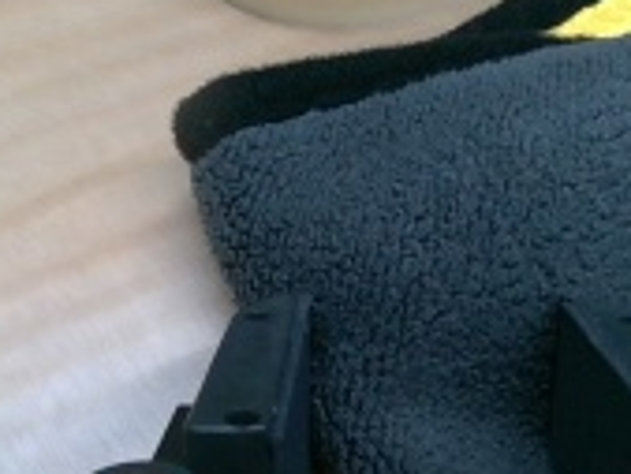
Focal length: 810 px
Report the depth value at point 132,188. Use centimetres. ~13 cm
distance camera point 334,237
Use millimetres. ~99 mm
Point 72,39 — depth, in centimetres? ~15 cm
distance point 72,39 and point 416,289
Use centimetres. ~9 cm
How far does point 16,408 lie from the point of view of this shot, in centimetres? ~11 cm
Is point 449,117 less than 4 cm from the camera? no
